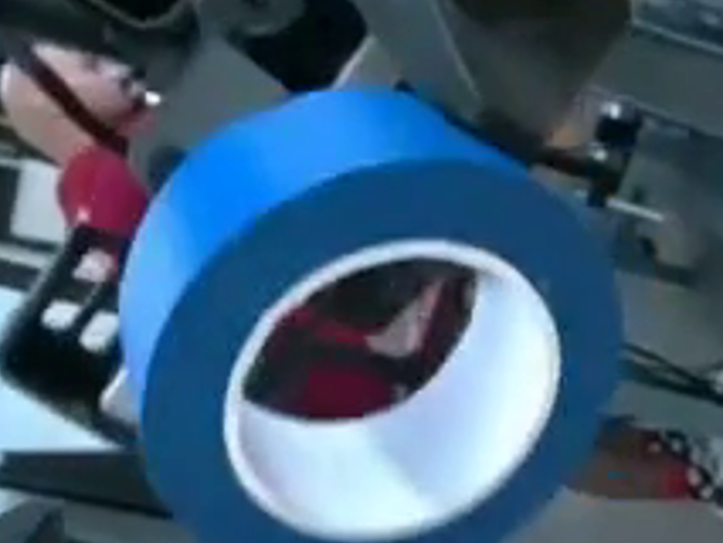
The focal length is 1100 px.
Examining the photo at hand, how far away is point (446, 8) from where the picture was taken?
0.161 meters

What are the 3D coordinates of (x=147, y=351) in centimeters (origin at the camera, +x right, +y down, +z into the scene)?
(-2.4, 0.9, 12.4)

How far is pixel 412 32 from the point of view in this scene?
162 millimetres

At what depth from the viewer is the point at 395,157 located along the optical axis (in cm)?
11.9

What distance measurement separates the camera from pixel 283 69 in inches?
7.38

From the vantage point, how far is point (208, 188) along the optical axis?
0.126m

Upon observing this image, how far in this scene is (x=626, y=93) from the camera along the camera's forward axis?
0.509 meters

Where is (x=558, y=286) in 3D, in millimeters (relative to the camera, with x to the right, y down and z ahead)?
(23, 2, 132)

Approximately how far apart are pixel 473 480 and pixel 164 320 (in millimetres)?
48

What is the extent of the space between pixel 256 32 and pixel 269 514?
0.086 m

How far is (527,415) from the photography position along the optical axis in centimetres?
14.0

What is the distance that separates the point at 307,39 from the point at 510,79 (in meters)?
0.038

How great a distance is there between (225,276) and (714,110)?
1.347 ft

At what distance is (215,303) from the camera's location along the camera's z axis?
121 millimetres

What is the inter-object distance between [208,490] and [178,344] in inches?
0.84

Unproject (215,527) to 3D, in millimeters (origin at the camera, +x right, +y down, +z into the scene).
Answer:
(-18, 32, 136)

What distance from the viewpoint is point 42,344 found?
0.198 meters
